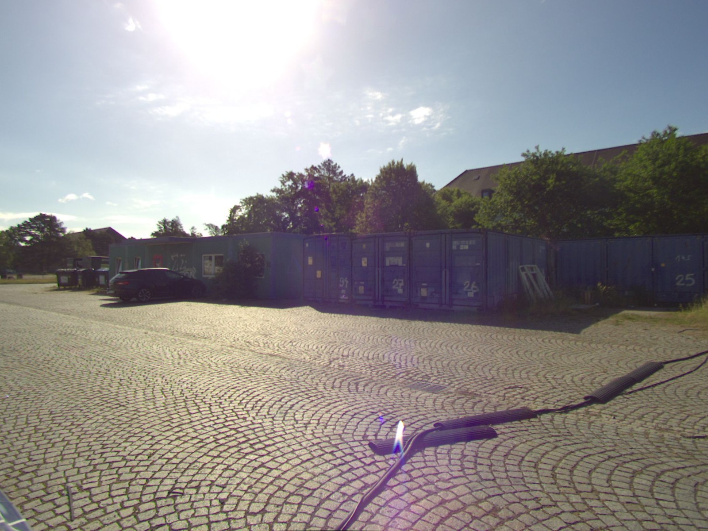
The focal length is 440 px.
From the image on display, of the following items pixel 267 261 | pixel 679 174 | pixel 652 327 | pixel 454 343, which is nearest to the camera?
pixel 454 343

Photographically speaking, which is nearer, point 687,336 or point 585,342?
point 585,342

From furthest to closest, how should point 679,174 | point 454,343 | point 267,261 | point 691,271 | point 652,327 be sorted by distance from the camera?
point 679,174, point 267,261, point 691,271, point 652,327, point 454,343

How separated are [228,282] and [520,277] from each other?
12004mm

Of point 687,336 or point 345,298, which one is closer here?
point 687,336

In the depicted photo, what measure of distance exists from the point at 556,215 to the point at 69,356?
2907cm

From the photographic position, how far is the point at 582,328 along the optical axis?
11.3 meters

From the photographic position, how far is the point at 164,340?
1025 cm

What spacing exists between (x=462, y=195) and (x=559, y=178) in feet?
115

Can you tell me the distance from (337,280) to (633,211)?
21414mm

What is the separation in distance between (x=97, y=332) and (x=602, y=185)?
29080 millimetres

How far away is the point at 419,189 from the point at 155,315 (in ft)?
115

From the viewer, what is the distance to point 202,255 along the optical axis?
74.7 ft

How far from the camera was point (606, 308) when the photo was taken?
16238mm

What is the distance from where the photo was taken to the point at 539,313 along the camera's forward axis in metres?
13.6

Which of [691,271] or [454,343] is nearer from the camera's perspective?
[454,343]

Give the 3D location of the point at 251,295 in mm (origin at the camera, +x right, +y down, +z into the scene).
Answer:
(-4773, 1363, 20196)

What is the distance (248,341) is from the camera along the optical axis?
9908 millimetres

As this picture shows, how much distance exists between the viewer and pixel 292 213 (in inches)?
2075

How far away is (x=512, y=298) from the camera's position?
15278mm

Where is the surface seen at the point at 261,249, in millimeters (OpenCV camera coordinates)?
(-4272, -730, 20127)

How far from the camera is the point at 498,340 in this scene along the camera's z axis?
950cm

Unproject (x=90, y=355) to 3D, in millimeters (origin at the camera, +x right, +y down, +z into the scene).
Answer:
(-4941, 1641, 8036)
